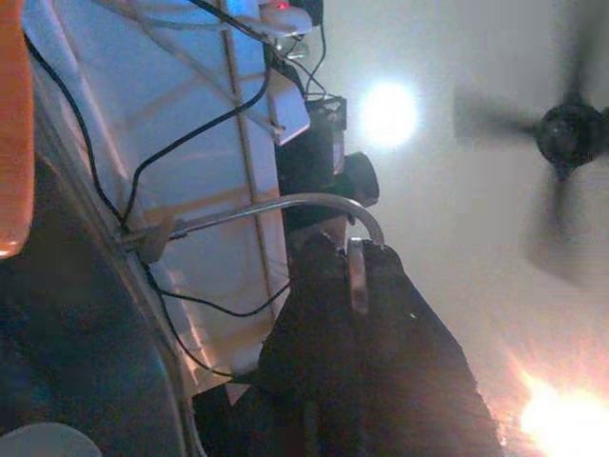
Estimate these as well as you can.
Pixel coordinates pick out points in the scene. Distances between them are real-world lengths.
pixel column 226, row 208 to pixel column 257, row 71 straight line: 20.5 cm
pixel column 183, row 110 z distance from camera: 46.7 cm
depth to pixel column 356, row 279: 7.7 cm
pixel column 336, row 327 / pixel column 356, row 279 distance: 1.1 cm
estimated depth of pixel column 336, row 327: 7.2 cm
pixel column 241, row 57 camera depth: 44.7 cm
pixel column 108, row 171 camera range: 47.8 cm
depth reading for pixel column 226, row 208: 58.2 cm
